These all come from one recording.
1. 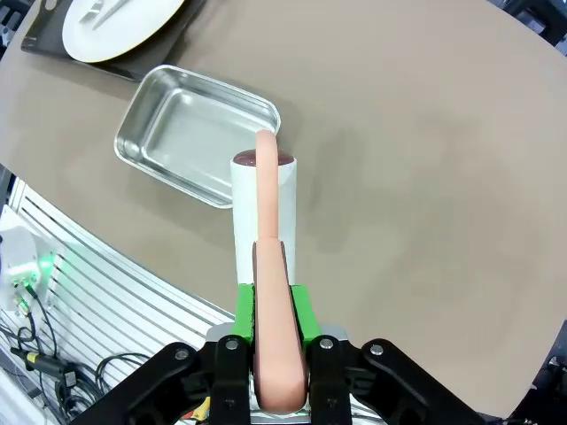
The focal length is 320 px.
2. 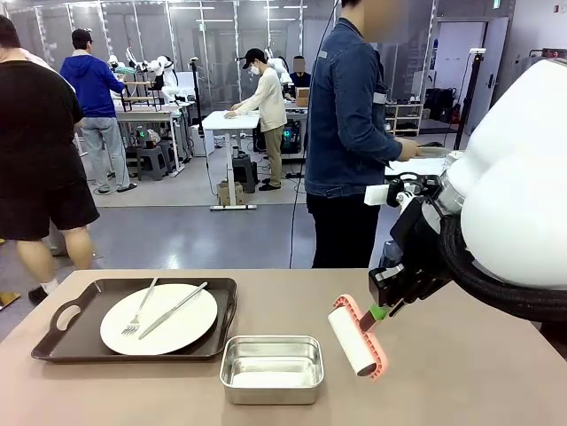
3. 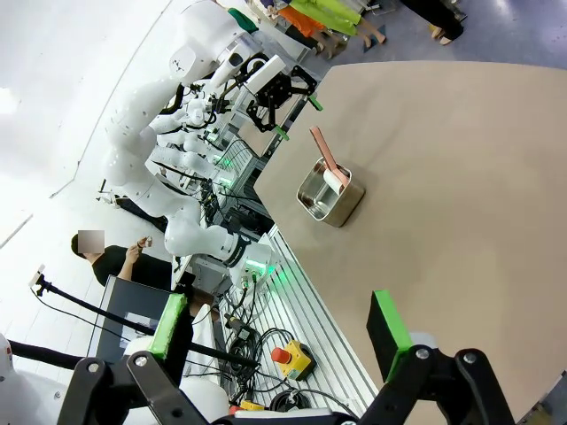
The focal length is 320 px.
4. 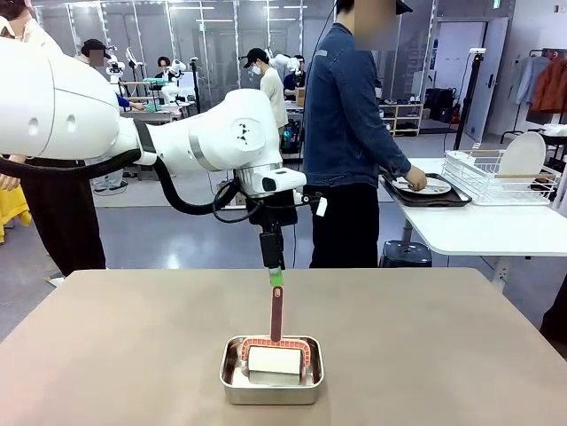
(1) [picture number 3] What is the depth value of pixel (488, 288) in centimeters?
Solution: It's 35.7 centimetres away.
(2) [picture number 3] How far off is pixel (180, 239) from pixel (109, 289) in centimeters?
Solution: ~49.0 centimetres
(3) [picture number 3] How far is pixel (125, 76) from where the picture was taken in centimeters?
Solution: 374.7 centimetres from the camera.
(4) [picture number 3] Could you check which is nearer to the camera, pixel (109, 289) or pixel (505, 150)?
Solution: Looks like pixel (505, 150).
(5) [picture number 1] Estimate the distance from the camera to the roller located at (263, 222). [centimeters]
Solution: The camera is 17.0 centimetres from the roller located at (263, 222).
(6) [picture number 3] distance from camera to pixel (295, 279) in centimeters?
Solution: The camera is 100.9 centimetres from pixel (295, 279).
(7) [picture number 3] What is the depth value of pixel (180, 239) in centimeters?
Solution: 102.0 centimetres.
